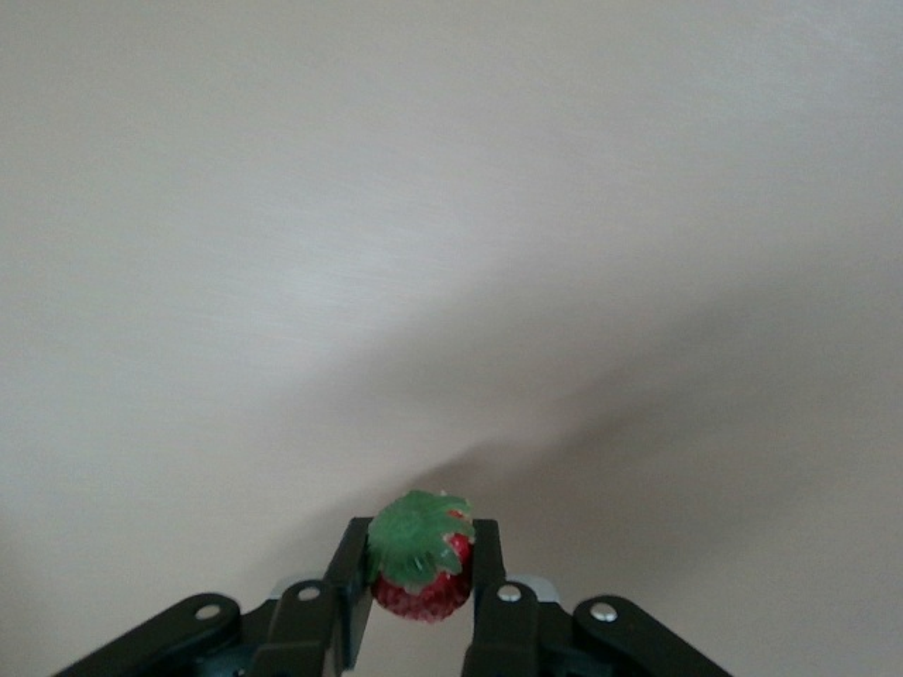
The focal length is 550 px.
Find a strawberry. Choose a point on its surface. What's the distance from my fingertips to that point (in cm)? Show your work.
Where the fingertips would meet: at (421, 551), depth ≈ 16.4 cm
Strawberry: at (419, 571), depth ≈ 13.9 cm
Ahead = object depth - fingertip depth = 13.9 - 16.4 = -2.5 cm
Right of the fingertips ≈ 0.1 cm
Down from the fingertips ≈ -0.4 cm
Distance = sqrt(ahead^2 + right^2 + down^2) = sqrt((-2.5)^2 + 0.1^2 + (-0.4)^2) = 2.5 cm
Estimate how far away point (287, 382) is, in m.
0.208
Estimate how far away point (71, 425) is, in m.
0.209
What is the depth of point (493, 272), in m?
0.207
